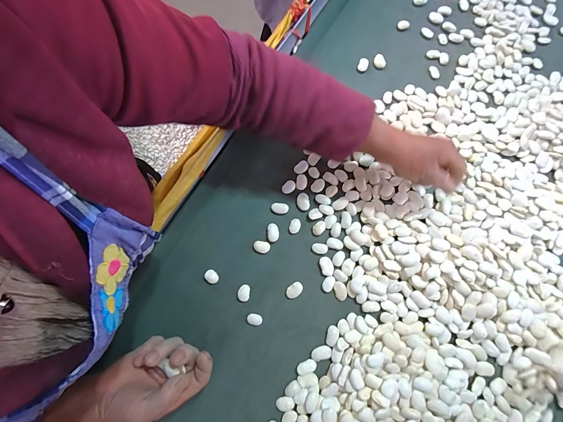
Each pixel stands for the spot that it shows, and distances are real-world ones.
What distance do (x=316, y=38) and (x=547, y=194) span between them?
436 millimetres

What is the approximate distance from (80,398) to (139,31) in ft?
1.15

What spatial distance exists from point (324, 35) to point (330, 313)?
457mm

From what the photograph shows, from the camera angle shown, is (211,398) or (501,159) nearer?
(211,398)

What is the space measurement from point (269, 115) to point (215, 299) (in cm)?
25.3

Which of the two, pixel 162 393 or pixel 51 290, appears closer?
pixel 51 290

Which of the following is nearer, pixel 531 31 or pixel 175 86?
pixel 175 86

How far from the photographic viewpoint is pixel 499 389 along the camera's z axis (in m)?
0.37

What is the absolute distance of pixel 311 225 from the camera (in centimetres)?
41.4

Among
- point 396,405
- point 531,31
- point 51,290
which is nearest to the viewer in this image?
point 51,290

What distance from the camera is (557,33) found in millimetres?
507

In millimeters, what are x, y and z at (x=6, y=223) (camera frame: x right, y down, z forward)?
(-158, 7, 162)

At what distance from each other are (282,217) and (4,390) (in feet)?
1.03

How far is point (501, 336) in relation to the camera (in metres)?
0.38

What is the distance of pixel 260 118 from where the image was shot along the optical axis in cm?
32.6

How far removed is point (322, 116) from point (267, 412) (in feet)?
1.24

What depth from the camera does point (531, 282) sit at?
1.278 ft

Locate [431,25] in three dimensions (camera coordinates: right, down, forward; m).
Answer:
(0.265, -0.327, 0.497)

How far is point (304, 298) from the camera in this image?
39.6 centimetres

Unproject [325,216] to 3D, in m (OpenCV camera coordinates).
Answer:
(0.065, 0.008, 0.416)

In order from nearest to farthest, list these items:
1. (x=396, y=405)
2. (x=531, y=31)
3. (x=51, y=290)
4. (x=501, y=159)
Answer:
(x=51, y=290), (x=396, y=405), (x=501, y=159), (x=531, y=31)

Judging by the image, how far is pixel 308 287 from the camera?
39.7cm

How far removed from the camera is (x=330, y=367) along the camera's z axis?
14.74 inches
